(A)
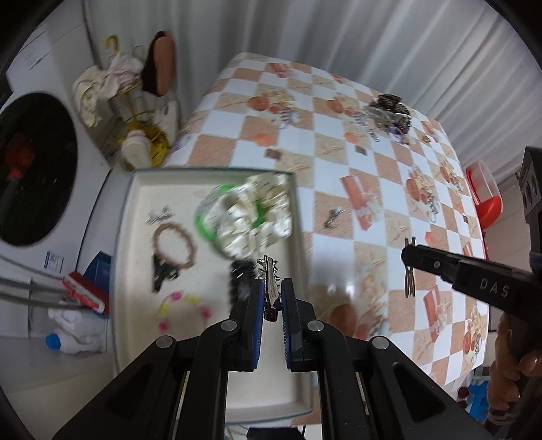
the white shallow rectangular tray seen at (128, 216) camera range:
0.210 m
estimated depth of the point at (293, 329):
0.079 m
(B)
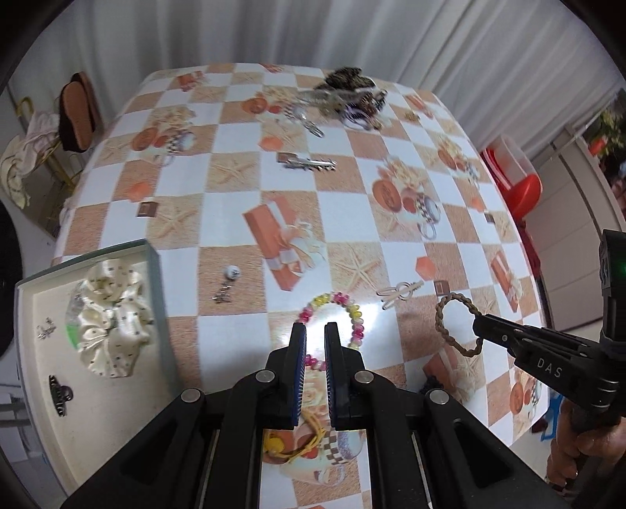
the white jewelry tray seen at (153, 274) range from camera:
0.165 m
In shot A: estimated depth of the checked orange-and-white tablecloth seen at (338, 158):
0.331 m
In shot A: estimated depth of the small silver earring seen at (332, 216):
0.286 m
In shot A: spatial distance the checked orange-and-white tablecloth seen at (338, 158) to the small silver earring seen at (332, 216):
0.116 m
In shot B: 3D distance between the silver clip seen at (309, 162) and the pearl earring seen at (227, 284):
0.174 m
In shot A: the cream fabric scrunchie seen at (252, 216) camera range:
0.227 m
